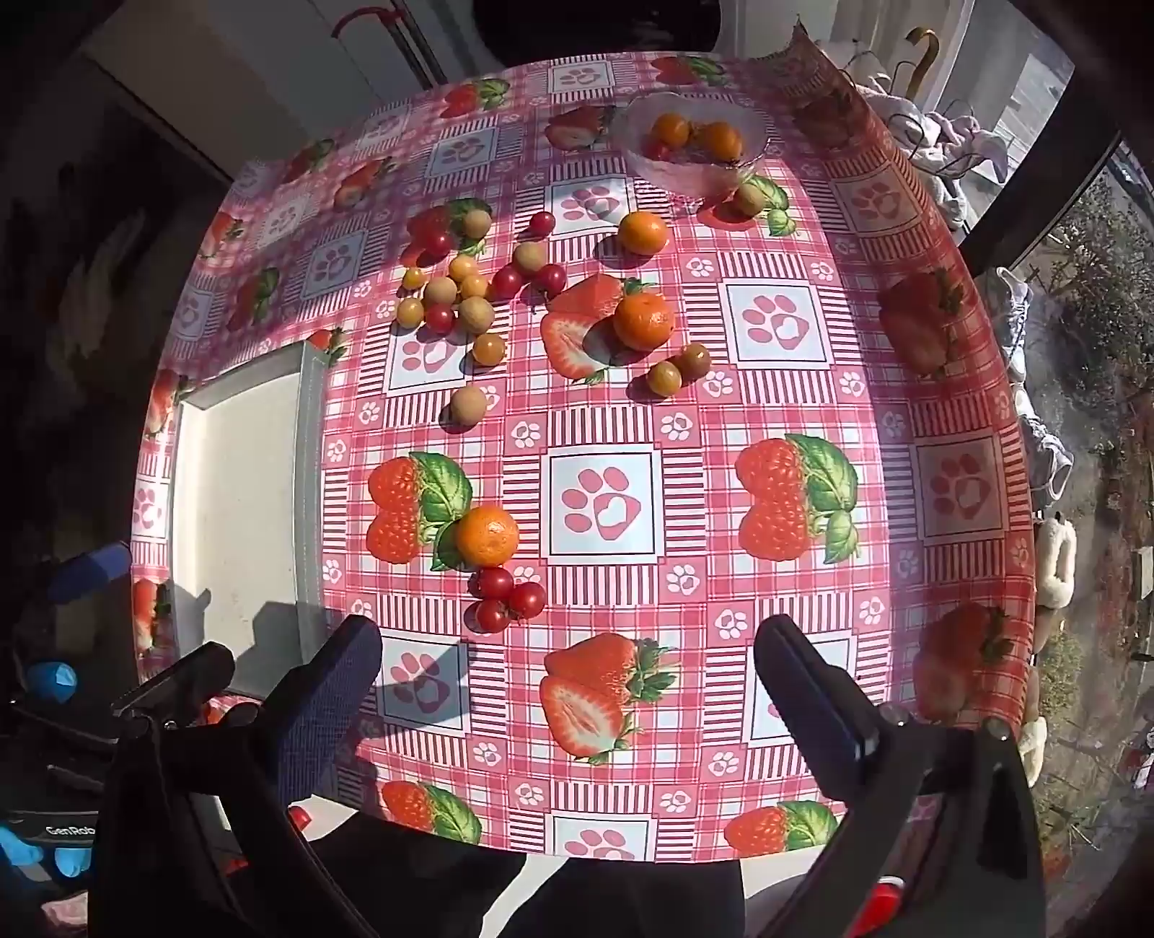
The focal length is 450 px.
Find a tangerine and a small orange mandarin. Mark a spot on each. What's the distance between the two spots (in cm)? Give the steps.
Tangerine: at (487, 532), depth ≈ 25.5 cm
Small orange mandarin: at (642, 232), depth ≈ 26.9 cm
Offset in the image plane ≈ 22.7 cm
Depth offset = 26.9 − 25.5 = 1.4 cm
Total distance = √(offset in the image plane² + depth offset²) = √(22.7² + 1.4²) = 22.7 cm
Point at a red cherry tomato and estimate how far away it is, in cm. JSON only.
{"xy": [526, 600], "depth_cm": 25.6}
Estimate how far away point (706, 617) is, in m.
0.25
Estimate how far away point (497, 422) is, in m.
0.30
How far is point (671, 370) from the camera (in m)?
0.26
